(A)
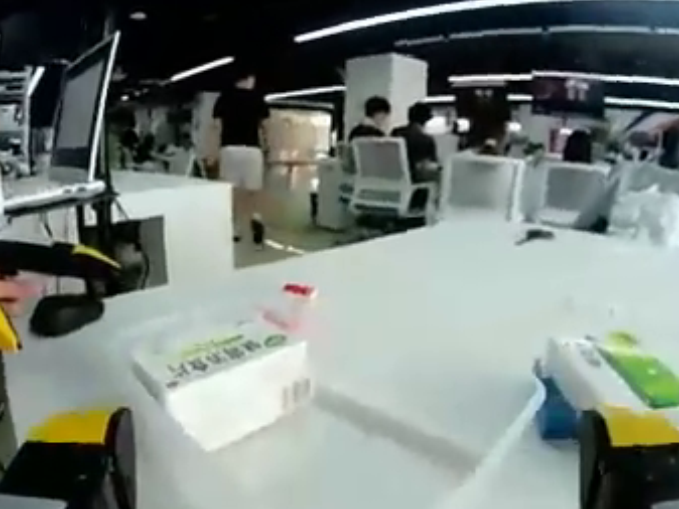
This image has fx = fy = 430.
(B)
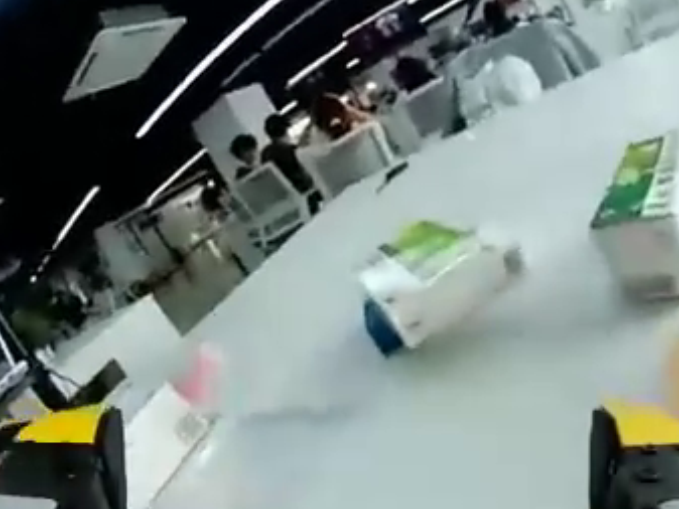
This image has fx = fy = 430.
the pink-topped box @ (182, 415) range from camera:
13.3 inches
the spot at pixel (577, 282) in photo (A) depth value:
23.8 inches
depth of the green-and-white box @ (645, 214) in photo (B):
6.6 inches
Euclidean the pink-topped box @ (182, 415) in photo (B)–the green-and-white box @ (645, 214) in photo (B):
14.5 inches
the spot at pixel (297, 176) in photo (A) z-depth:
193.0 inches
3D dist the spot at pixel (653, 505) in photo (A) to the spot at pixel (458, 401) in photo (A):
11.3 inches
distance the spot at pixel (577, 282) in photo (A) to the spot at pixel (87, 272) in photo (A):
26.0 inches
